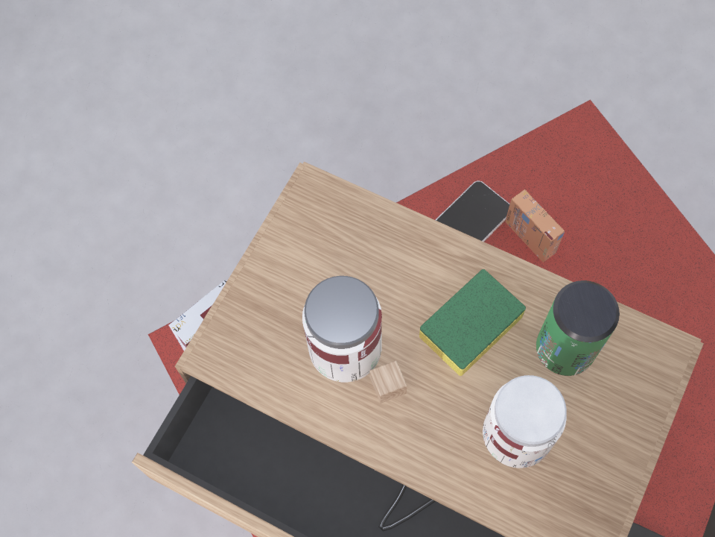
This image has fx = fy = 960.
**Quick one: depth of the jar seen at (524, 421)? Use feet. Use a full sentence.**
The depth of the jar seen at (524, 421) is 3.0 feet.

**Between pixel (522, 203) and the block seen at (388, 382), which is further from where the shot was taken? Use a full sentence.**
Comparing pixel (522, 203) and the block seen at (388, 382), the more distant object is pixel (522, 203).

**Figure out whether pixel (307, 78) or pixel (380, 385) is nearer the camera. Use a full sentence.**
Of pixel (307, 78) and pixel (380, 385), the one nearer the lens is pixel (380, 385).

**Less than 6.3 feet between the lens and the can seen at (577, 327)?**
yes

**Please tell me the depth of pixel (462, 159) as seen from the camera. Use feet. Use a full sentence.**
Measured from the camera, pixel (462, 159) is 7.2 feet away.

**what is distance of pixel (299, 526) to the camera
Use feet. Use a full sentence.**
Pixel (299, 526) is at a depth of 3.6 feet.

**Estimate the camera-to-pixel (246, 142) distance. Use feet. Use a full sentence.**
The distance from the camera to pixel (246, 142) is 7.3 feet.

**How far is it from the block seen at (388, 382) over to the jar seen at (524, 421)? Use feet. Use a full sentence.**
The block seen at (388, 382) and the jar seen at (524, 421) are 0.5 feet apart.

